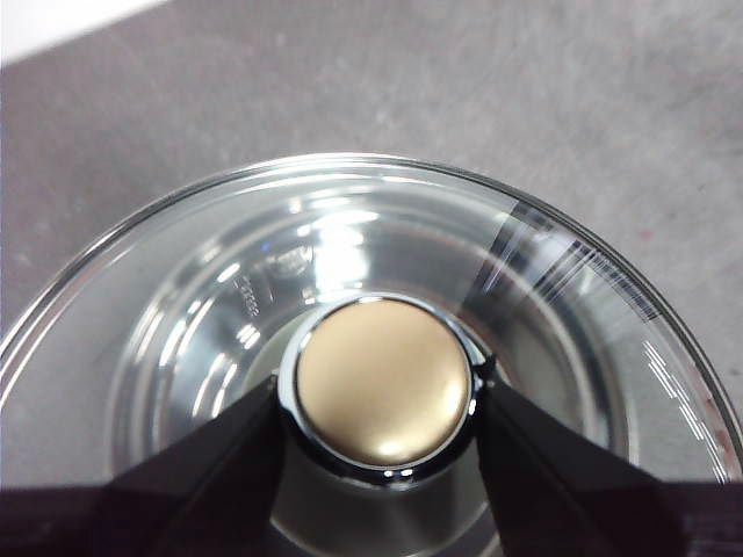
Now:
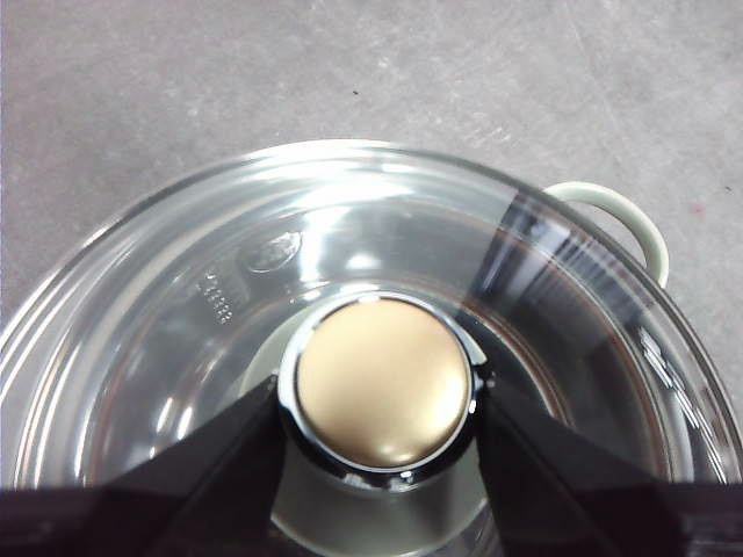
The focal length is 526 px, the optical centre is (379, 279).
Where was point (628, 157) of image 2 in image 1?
[586, 191]
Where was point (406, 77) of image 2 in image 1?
[400, 127]
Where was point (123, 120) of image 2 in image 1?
[167, 164]
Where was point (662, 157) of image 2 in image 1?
[615, 191]
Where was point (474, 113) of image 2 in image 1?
[456, 156]
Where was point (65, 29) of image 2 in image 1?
[118, 90]
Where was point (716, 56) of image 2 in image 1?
[664, 106]
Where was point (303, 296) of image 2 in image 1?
[315, 286]
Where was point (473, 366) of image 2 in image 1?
on the gripper
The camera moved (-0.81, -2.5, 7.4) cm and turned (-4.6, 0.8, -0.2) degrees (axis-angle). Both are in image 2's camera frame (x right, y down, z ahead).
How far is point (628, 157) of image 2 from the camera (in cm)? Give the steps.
Same point in image 1: (586, 191)
Lens distortion: small
Without the rotation = (586, 191) rotated by (4.6, -0.8, 0.2) degrees = (581, 148)
Shift in x = 581 − 628 = -47 px
Pixels from centre = 581 − 379 = 202 px
Depth = (focal length × move right − pixels from centre × move ahead) ÷ shift = (526 × (-0.81) − 202 × 7.4) ÷ (-47) = (-426.06 − 1494.8) ÷ (-47) = -1920.86 ÷ (-47) = 40.9 cm
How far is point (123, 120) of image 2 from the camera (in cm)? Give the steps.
Same point in image 1: (167, 164)
Lens distortion: small
Without the rotation = (167, 164) rotated by (4.6, -0.8, 0.2) degrees = (154, 117)
Shift in x = 154 − 123 = 31 px
Pixels from centre = 154 − 379 = -225 px
Depth = (focal length × move right − pixels from centre × move ahead) ÷ shift = (526 × (-0.81) − (-225) × 7.4) ÷ 31 = (-426.06 − (-1665)) ÷ 31 = 1238.94 ÷ 31 = 40.0 cm
